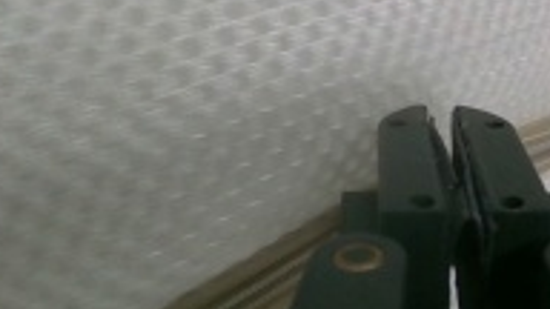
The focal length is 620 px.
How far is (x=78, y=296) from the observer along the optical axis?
0.088m

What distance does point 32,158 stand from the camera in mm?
102

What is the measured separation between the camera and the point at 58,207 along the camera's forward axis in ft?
0.343

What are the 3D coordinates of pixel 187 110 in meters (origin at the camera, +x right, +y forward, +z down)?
(-0.015, 0.114, -0.008)

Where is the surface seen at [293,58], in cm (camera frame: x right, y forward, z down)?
(0.4, 12.9, -2.0)

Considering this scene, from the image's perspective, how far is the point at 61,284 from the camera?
0.288ft

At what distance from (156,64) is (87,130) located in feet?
0.053

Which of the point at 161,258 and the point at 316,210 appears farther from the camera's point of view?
the point at 316,210

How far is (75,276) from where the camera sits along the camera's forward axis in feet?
0.292

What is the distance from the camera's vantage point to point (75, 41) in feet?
0.350

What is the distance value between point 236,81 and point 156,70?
1.7 cm

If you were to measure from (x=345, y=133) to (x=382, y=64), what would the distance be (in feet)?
0.074

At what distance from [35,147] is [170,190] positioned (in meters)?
0.021

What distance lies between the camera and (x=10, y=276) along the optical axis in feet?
0.311

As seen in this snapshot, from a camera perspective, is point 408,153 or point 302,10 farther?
point 302,10

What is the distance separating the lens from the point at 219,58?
119 millimetres

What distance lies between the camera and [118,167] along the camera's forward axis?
4.29 inches

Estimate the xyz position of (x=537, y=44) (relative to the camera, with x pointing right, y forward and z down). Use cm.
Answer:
(7.8, 17.5, -3.3)

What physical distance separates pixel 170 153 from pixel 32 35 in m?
0.028

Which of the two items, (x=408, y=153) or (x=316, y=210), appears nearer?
(x=408, y=153)
